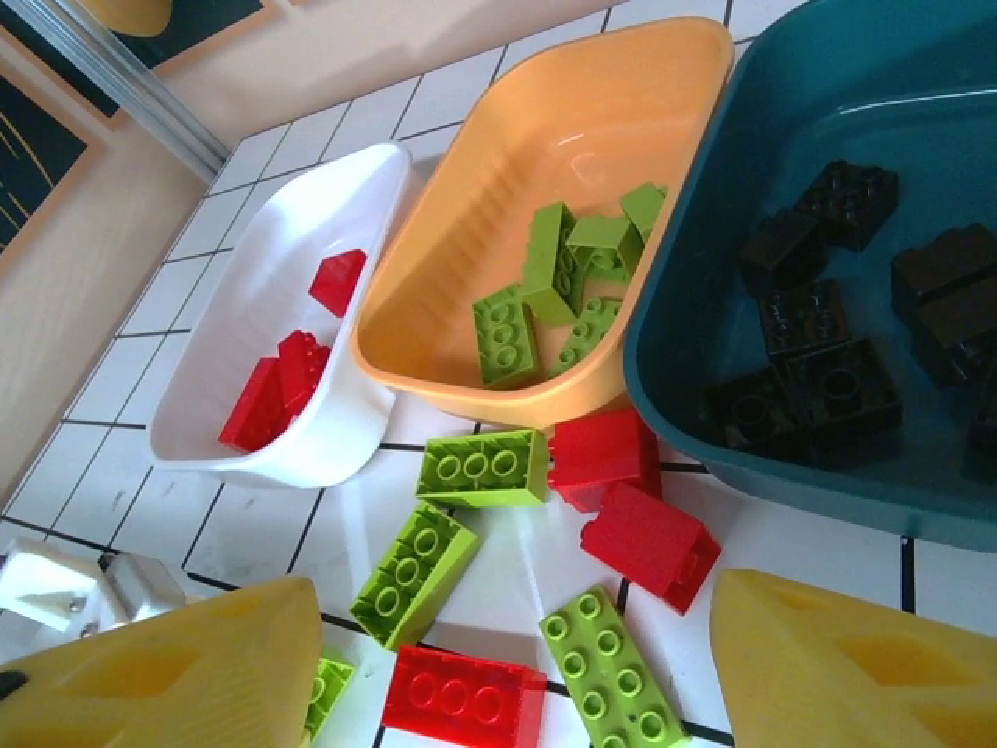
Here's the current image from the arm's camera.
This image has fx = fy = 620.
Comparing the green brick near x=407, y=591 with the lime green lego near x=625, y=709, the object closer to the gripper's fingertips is the lime green lego.
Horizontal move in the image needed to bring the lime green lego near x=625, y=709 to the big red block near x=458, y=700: left.
